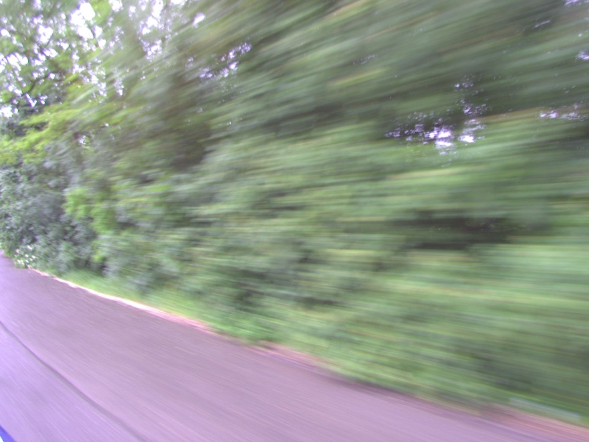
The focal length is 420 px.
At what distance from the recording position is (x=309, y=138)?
4475 millimetres

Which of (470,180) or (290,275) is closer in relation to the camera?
(470,180)

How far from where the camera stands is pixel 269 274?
530cm

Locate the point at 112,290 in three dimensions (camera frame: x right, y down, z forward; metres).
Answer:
(-4.42, 1.67, 10.58)

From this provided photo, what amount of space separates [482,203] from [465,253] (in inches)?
52.4

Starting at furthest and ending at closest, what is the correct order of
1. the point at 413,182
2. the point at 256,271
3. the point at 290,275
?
the point at 256,271
the point at 290,275
the point at 413,182

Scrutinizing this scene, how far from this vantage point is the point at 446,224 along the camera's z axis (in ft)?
12.1

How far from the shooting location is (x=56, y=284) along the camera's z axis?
14.2 metres

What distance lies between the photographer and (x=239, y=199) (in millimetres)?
5541

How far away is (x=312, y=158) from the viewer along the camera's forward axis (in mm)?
4154

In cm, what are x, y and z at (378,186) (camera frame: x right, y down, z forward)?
(78, -31, 380)

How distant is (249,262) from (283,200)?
1067 mm

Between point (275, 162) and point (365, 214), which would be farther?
point (275, 162)

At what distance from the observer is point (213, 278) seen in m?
6.26

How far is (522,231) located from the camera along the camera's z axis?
4.60 m

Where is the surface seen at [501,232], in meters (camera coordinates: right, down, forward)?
(2.73, 0.14, 5.30)

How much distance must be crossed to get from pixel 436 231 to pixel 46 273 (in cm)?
1718

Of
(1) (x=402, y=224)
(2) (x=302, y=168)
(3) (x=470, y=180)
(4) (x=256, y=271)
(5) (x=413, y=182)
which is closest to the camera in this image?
(3) (x=470, y=180)

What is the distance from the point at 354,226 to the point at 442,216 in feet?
3.78

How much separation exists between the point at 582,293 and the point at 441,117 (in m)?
1.62

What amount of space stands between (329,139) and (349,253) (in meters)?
1.49

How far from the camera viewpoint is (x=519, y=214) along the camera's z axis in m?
3.03
